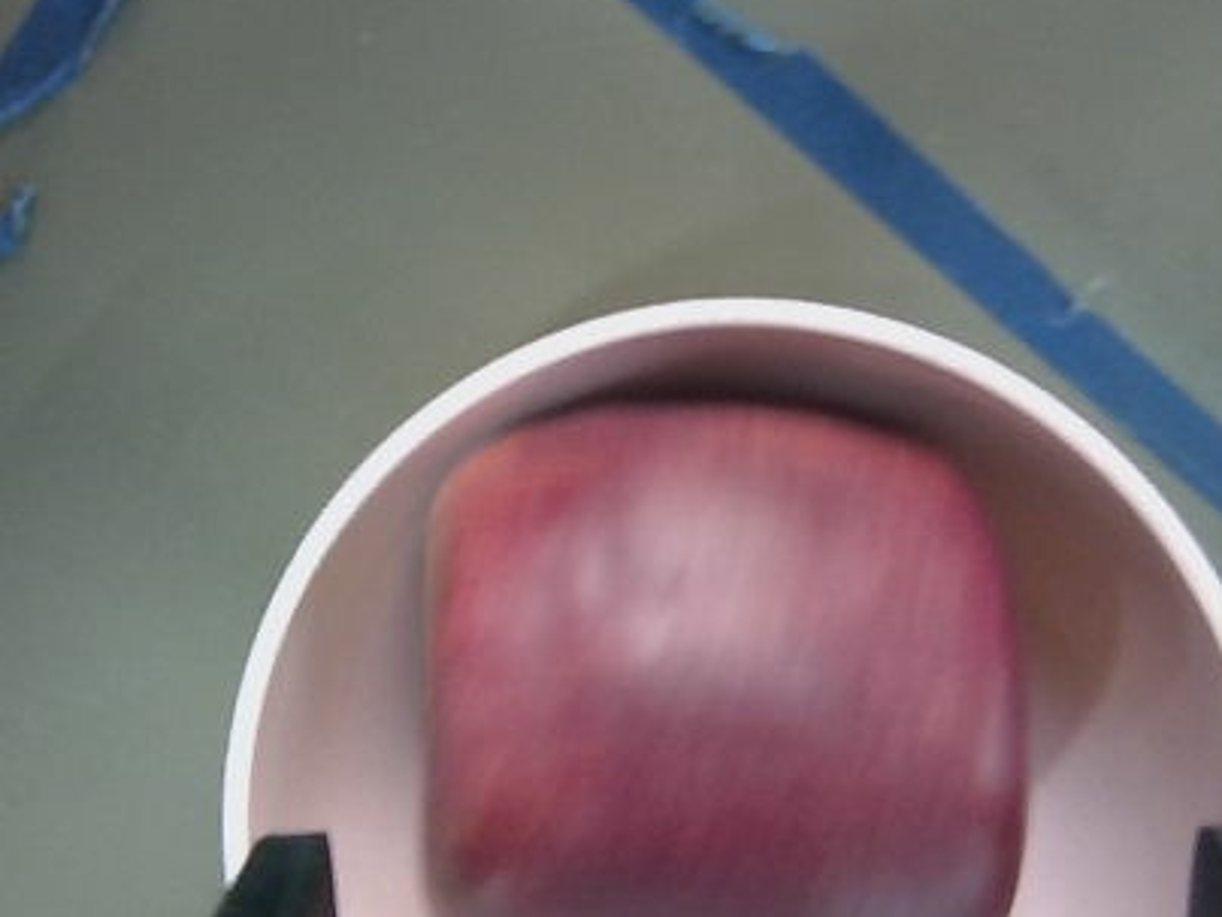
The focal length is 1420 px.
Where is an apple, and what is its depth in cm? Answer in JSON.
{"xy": [727, 730], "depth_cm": 14.9}
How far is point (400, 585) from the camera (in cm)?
18.0
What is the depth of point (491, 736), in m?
0.152
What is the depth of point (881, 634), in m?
0.152
